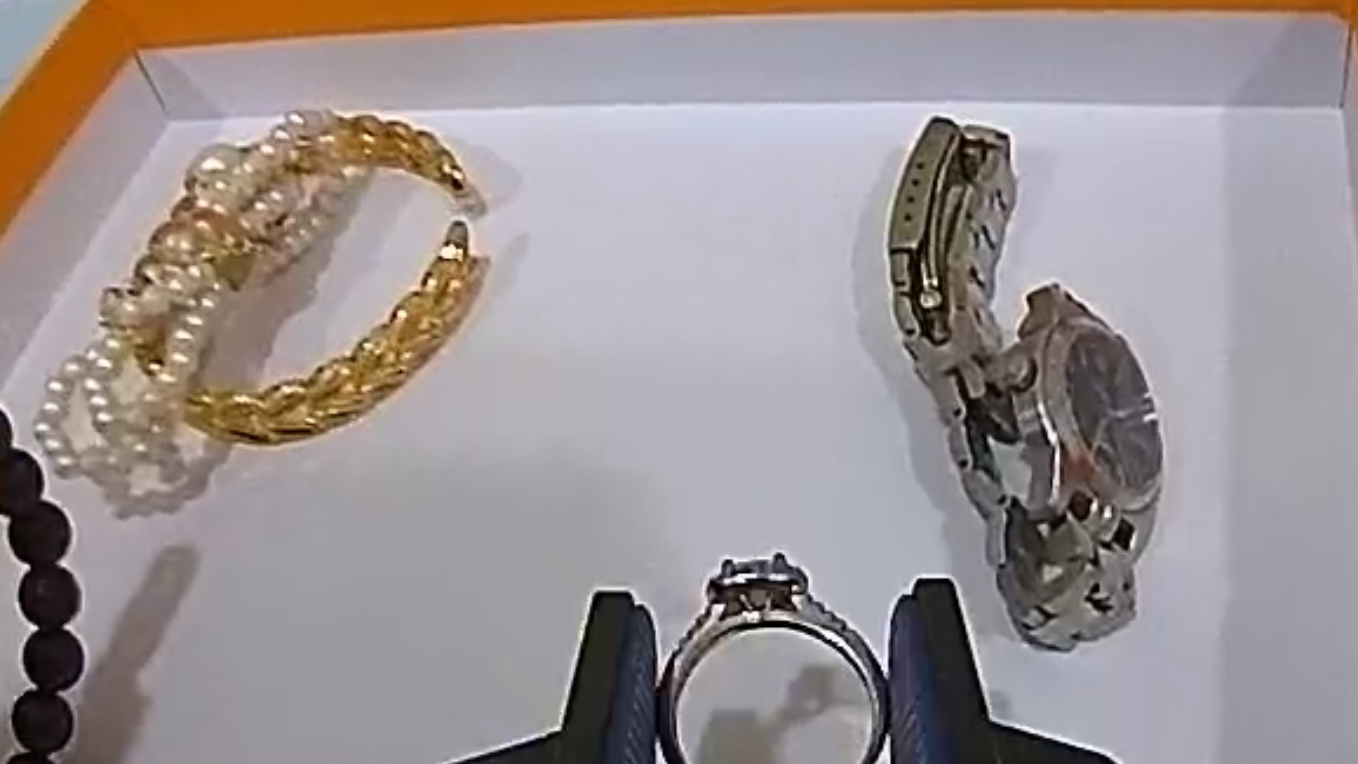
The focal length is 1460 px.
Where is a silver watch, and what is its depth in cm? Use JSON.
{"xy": [1046, 414], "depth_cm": 15.2}
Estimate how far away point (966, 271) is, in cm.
17.8
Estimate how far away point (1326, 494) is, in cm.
15.6
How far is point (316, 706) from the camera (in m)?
0.16
